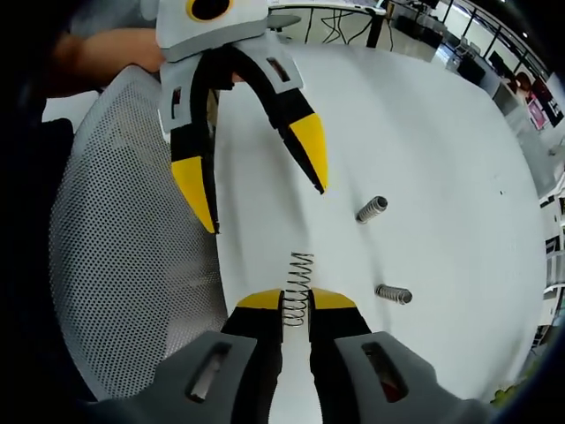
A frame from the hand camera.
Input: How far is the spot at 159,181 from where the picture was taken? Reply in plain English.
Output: The depth at the spot at 159,181 is 18.7 cm.
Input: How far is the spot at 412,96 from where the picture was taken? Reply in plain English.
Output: The depth at the spot at 412,96 is 29.4 cm.
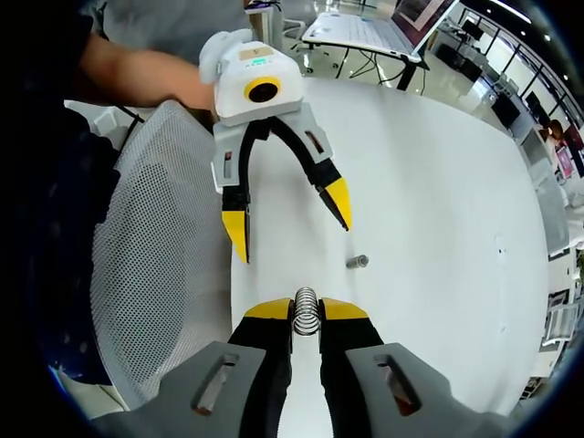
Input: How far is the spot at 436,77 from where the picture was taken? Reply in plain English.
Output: The depth at the spot at 436,77 is 175.2 cm.
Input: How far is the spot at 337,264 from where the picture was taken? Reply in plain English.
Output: The depth at the spot at 337,264 is 27.1 cm.
